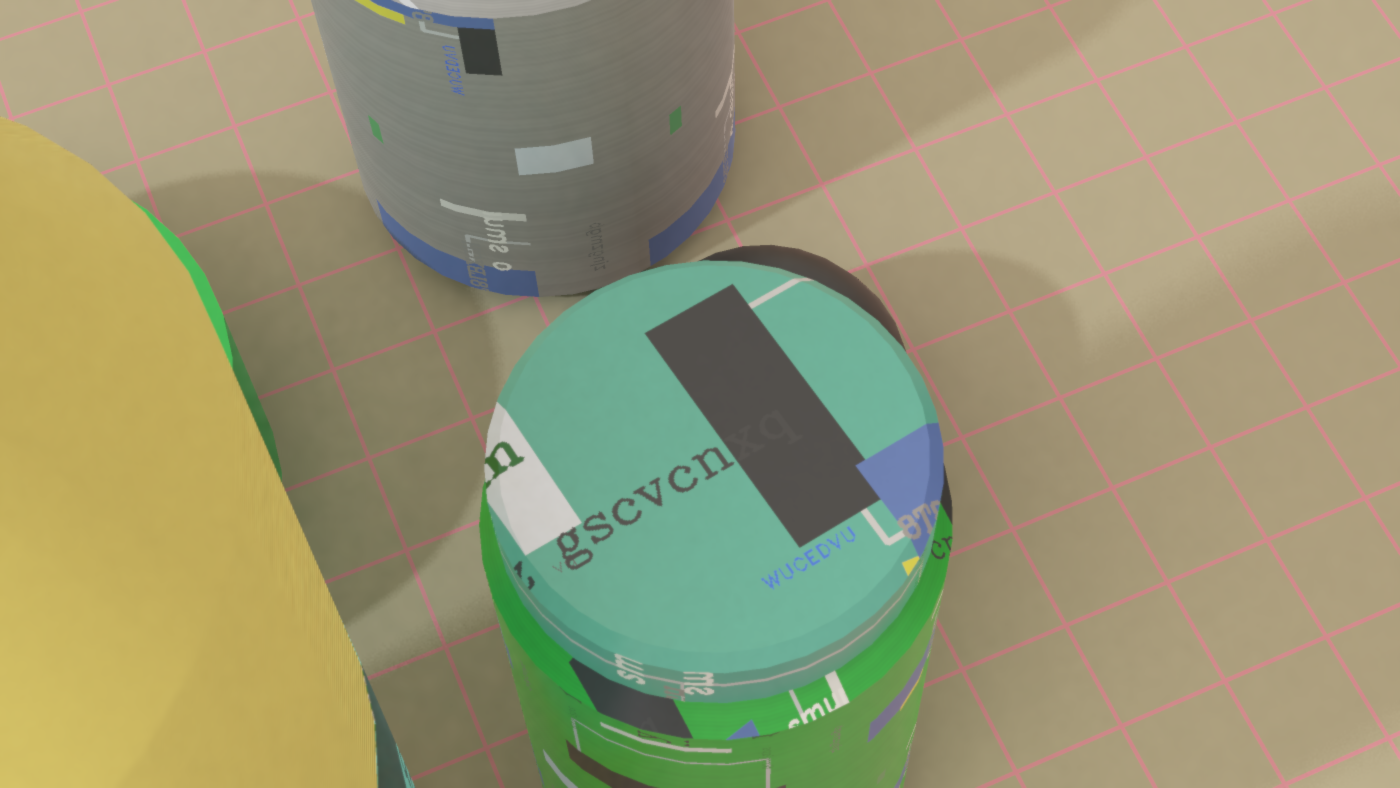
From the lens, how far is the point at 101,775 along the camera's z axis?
16.9 cm

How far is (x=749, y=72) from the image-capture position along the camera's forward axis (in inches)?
19.13

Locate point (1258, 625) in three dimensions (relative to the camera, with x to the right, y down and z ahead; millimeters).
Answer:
(108, 45, 422)

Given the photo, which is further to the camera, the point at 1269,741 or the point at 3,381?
the point at 1269,741

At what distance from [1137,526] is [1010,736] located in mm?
51

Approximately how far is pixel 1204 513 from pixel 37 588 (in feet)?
1.017

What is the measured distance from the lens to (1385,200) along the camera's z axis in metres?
0.467

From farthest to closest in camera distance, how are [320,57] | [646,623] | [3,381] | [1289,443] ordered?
[320,57], [1289,443], [646,623], [3,381]

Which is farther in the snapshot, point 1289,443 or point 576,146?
point 1289,443

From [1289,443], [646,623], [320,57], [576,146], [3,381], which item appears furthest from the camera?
[320,57]

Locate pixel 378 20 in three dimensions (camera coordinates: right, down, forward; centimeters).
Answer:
(-5.6, -6.5, 38.1)

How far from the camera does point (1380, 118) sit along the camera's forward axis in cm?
47.7

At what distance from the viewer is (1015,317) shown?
45.5cm

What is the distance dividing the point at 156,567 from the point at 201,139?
1.061ft

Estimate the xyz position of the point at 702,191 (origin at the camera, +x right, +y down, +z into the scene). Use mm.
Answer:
(1, -42, 451)

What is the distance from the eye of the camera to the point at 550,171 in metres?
0.413

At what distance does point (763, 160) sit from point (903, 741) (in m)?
0.169

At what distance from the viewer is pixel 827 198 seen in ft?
1.542

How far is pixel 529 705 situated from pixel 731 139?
17.1 centimetres

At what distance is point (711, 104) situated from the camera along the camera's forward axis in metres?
0.431

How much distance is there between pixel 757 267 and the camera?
0.999 ft

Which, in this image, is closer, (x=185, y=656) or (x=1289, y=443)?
(x=185, y=656)
